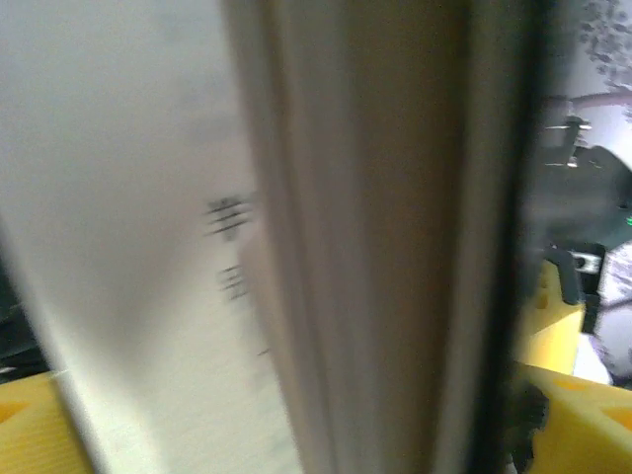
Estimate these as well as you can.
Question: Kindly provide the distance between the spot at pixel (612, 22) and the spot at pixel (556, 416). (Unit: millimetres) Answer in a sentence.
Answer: The distance from the spot at pixel (612, 22) to the spot at pixel (556, 416) is 810 millimetres.

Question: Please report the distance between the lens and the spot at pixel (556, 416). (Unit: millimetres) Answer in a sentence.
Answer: The camera is separated from the spot at pixel (556, 416) by 73 millimetres.

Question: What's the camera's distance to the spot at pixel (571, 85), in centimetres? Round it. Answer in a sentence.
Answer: The spot at pixel (571, 85) is at a depth of 65 centimetres.

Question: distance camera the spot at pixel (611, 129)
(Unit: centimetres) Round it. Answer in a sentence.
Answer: The distance from the camera to the spot at pixel (611, 129) is 64 centimetres.

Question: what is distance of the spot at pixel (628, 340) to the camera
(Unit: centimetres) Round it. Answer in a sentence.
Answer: In this image, the depth of the spot at pixel (628, 340) is roughly 65 centimetres.

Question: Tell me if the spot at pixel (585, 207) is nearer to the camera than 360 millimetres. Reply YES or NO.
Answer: YES.

